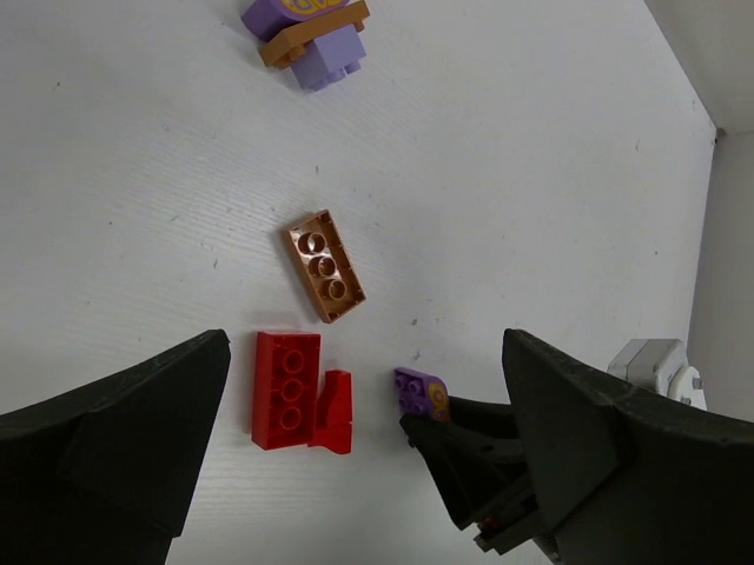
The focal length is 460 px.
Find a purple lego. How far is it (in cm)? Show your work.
Location: (333, 53)
Endpoints: (295, 74), (361, 44)
Span in the image = sqrt((361 - 295)^2 + (74 - 44)^2) = 72 px
Real span: about 4.3 cm
Depth = focal length * real span / span in the image = 460 * 4.3 / 72 = 27.5 cm
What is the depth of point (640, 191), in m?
0.588
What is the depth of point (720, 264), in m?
0.777
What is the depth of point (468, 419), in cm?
31.4
